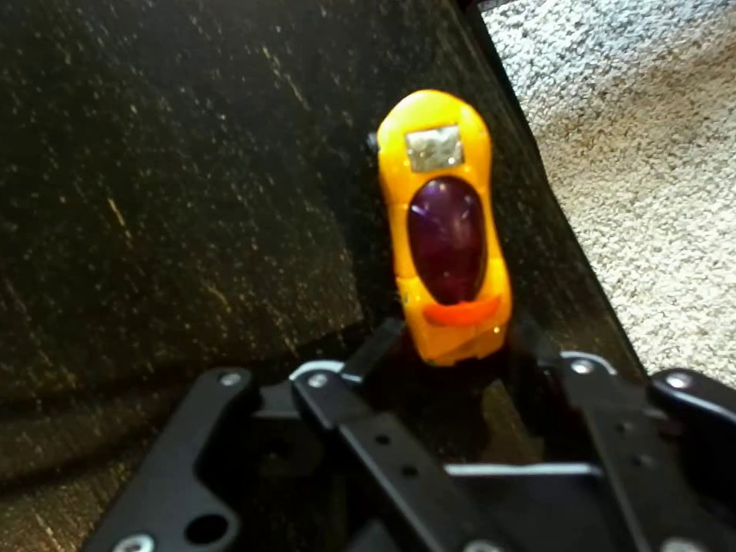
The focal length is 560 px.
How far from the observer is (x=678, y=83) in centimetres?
70.6

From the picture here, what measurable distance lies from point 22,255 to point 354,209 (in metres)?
0.092

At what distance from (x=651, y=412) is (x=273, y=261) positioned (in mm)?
103

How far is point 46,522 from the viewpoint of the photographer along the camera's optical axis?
0.144 meters

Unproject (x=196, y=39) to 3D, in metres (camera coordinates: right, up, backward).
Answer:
(-0.050, 0.069, -0.163)

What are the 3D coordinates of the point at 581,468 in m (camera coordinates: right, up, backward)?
(0.036, -0.033, -0.096)

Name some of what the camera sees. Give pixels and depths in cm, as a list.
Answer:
- yellow toy car [445, 230]: 14.0 cm

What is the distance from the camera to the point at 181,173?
0.520 feet

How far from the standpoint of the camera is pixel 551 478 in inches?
3.75

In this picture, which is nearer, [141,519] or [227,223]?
[141,519]

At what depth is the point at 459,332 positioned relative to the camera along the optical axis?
0.484 feet

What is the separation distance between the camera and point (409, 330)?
152 millimetres

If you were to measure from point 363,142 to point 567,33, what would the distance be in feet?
1.988

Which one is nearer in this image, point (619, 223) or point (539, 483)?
point (539, 483)

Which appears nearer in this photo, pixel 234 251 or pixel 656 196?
pixel 234 251

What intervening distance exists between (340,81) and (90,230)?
0.279 feet

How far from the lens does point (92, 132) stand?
15.2 cm

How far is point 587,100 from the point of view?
2.213 feet
